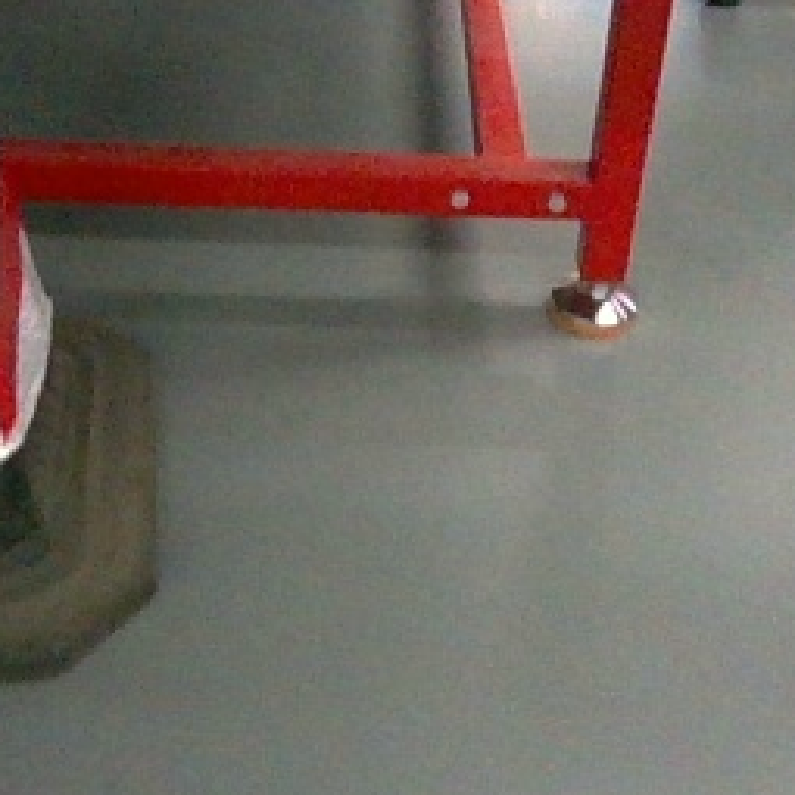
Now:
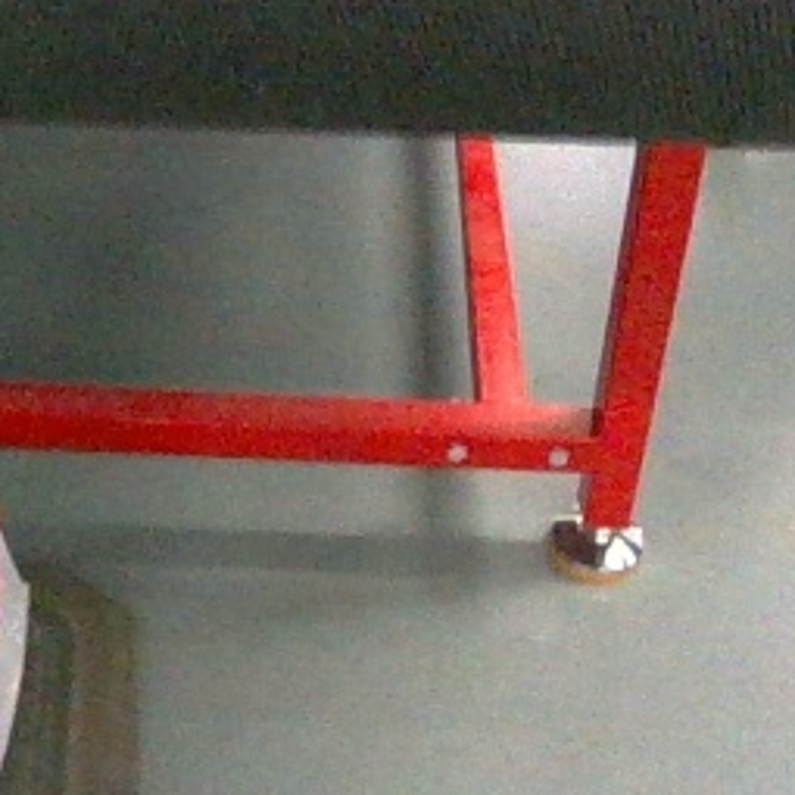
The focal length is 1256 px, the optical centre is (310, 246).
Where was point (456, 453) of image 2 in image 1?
[459, 200]
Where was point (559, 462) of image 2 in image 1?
[558, 208]
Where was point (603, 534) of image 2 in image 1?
[600, 290]
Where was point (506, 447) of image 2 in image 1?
[507, 192]
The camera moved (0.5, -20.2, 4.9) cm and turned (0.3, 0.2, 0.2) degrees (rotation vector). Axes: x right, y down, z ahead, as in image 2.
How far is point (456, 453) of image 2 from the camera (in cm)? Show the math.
Match in image 1: (459, 200)
Lens distortion: small
Without the rotation = (459, 200) rotated by (-0.3, -0.2, -0.2) degrees = (454, 206)
Parallax in y = 206 - 453 = -247 px
Pixels from centre = 206 - 246 = -40 px
Depth = (focal length * move down - pixels from centre * move ahead) / parallax = (1256 * (-20.2) - (-40) * 4.9) / (-247) = (-25371.2 - (-196)) / (-247) = -25175.2 / (-247) = 101.9 cm
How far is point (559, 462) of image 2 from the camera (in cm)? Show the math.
Match in image 1: (558, 208)
Lens distortion: small
Without the rotation = (558, 208) rotated by (-0.3, -0.2, -0.2) degrees = (553, 214)
Parallax in y = 214 - 462 = -248 px
Pixels from centre = 214 - 246 = -32 px
Depth = (focal length * move down - pixels from centre * move ahead) / parallax = (1256 * (-20.2) - (-32) * 4.9) / (-248) = (-25371.2 - (-156.8)) / (-248) = -25214.4 / (-248) = 101.7 cm
